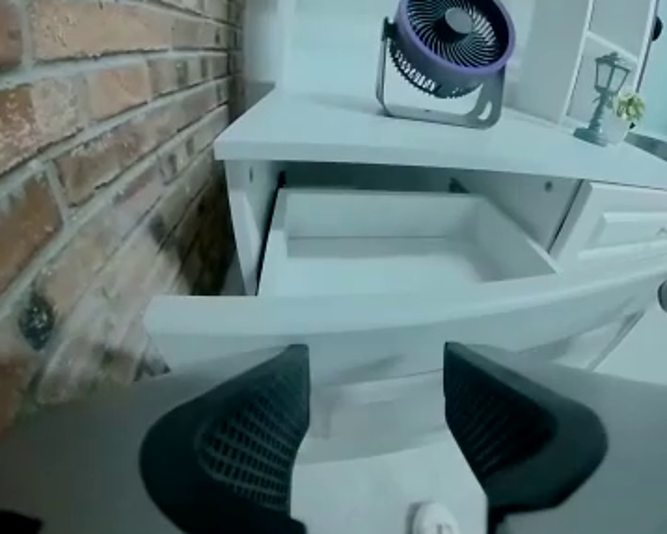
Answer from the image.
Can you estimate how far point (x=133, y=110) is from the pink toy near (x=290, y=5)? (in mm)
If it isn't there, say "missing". missing
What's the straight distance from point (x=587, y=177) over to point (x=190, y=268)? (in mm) That's roughly 568 millimeters.
